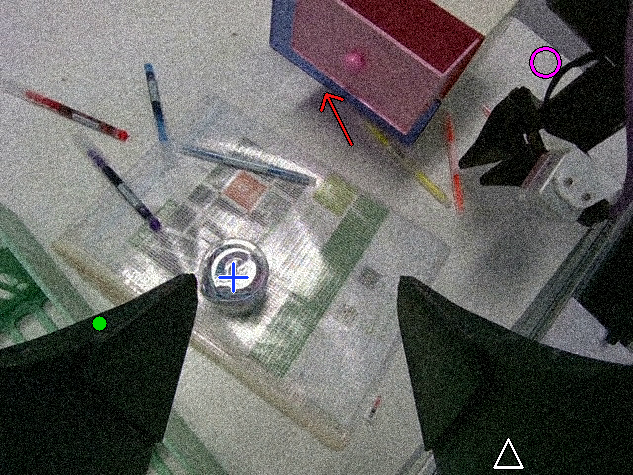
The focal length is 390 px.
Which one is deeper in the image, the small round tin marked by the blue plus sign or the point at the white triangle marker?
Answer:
small round tin marked by the blue plus sign
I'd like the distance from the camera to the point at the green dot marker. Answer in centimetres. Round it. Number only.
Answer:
10
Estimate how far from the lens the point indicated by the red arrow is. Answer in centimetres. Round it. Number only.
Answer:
48
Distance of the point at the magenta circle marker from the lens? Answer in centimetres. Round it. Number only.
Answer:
57
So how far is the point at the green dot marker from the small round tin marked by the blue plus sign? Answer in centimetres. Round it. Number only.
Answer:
24
